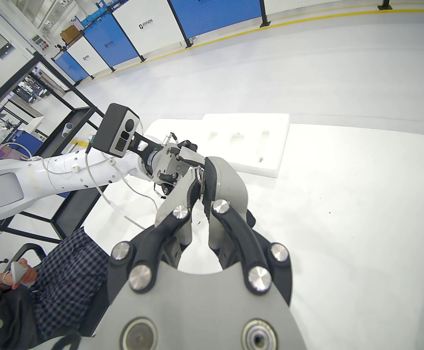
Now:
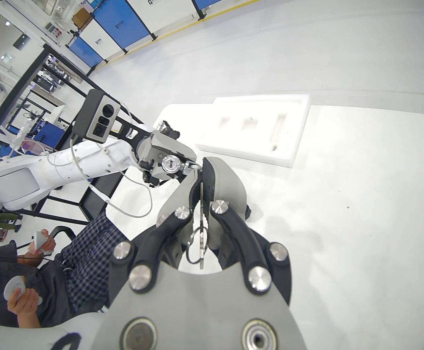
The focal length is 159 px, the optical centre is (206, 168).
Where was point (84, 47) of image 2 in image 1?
[70, 62]
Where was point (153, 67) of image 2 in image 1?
[140, 86]
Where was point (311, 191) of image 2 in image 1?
[295, 199]
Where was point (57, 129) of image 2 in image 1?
[35, 140]
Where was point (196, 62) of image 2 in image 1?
[183, 84]
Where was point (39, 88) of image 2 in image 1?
[17, 98]
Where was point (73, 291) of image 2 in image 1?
[42, 317]
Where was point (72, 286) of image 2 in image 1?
[40, 311]
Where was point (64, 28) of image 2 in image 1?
[52, 41]
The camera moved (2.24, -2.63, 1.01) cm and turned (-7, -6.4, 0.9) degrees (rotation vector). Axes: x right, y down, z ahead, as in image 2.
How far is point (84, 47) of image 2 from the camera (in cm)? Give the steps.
Match in image 1: (70, 62)
Lens distortion: too large to triangulate
Estimated depth: about 408.3 cm
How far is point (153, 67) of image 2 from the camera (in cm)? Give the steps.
Match in image 1: (140, 86)
Lens distortion: small
Without the rotation = (140, 86) rotated by (7, 6.4, -0.9) degrees = (155, 65)
Parallax in x = 155 - 153 = 2 px, too small to triangulate
Estimated depth: about 270.7 cm
